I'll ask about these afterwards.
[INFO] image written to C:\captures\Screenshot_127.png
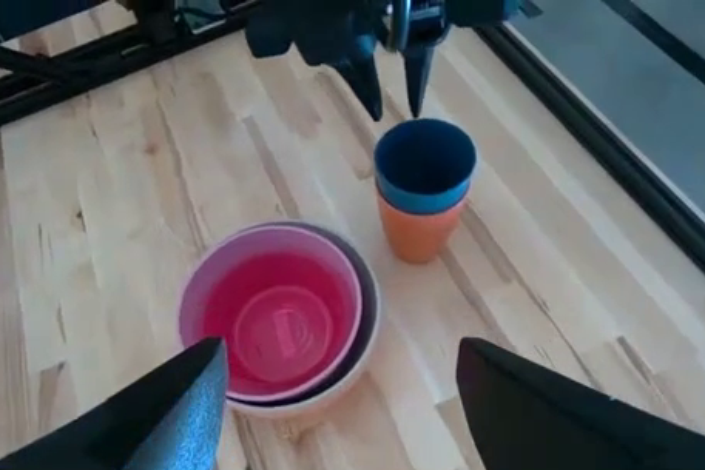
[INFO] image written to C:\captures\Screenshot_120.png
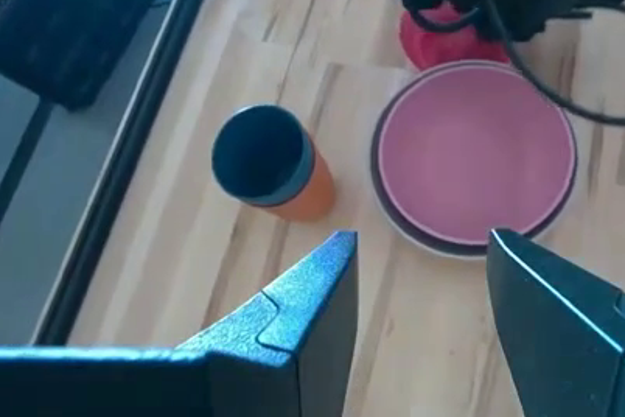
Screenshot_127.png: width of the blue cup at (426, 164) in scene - 7.7 centimeters
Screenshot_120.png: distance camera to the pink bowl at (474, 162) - 43.5 centimeters
